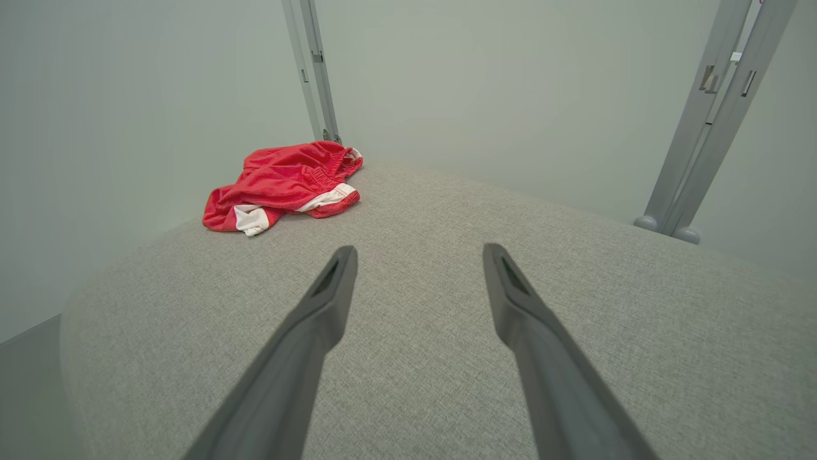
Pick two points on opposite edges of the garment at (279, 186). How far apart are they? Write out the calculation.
True span ≈ 23.0 cm
Edges: (206, 205), (360, 166)
Span in the image = sqrt((360 - 206)^2 + (205 - 166)^2) = 159 px
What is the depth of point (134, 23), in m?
0.63
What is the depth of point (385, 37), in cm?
81.2
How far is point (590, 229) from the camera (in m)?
0.34
